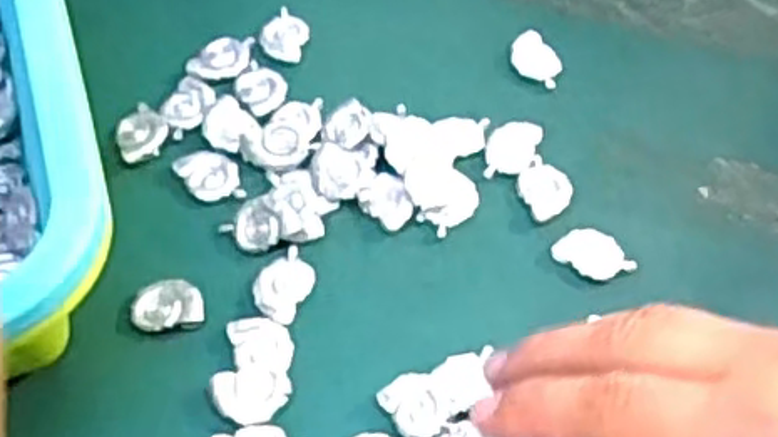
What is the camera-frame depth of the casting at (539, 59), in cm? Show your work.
Edges: (514, 39), (556, 87)
Real size parallel to the image plane ≈ 2.6 cm
Apparent size = √((556 − 514)² + (87 − 39)²) = 64 px
Focal length ≈ 970 px
Depth = focal length × real size ÷ apparent size = 970 × 2.6 ÷ 64 = 39.4 cm
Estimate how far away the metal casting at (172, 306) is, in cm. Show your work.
Edges: (129, 306), (205, 306)
Real size parallel to the image plane ≈ 2.5 cm
Apparent size = 205 − 129 = 76 px
Depth = focal length × real size ÷ apparent size = 970 × 2.5 ÷ 76 = 31.9 cm
